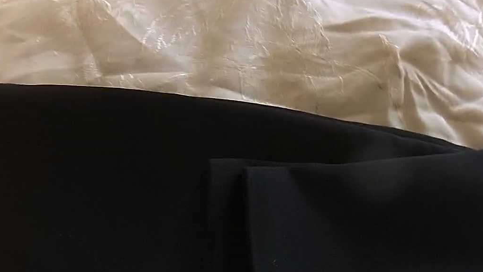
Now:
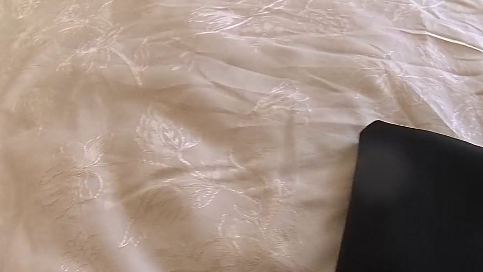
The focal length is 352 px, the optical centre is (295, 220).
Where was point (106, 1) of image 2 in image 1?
out of view
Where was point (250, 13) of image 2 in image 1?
out of view
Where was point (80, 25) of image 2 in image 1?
out of view
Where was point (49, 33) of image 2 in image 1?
out of view
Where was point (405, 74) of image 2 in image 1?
out of view
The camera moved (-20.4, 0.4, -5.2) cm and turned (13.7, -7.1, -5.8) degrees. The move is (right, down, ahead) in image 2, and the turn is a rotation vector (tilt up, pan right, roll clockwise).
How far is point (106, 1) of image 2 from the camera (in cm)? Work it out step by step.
Match in image 1: out of view, so can't triangulate
Depth ≈ 35.0 cm
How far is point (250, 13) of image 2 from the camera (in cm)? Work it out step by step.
Match in image 1: out of view, so can't triangulate
Depth ≈ 33.3 cm
